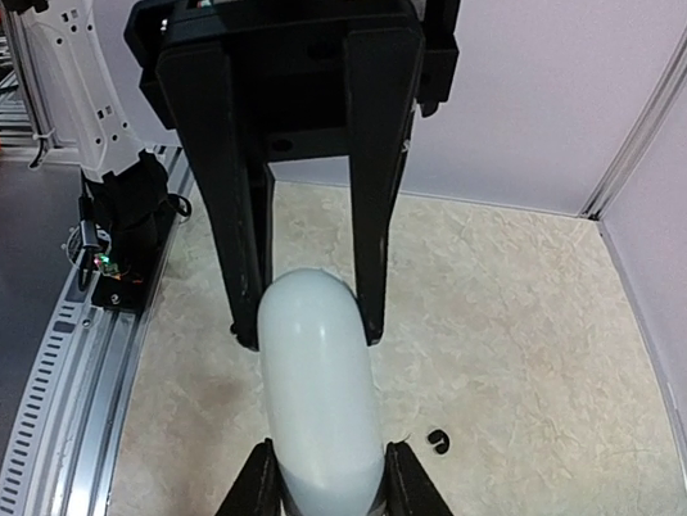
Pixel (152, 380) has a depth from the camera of 43.0 cm.
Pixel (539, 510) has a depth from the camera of 39.6 cm.
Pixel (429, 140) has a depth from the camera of 65.9 cm.
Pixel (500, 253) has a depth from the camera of 63.0 cm.
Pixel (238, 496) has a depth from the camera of 7.1 cm.
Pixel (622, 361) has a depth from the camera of 53.5 cm.
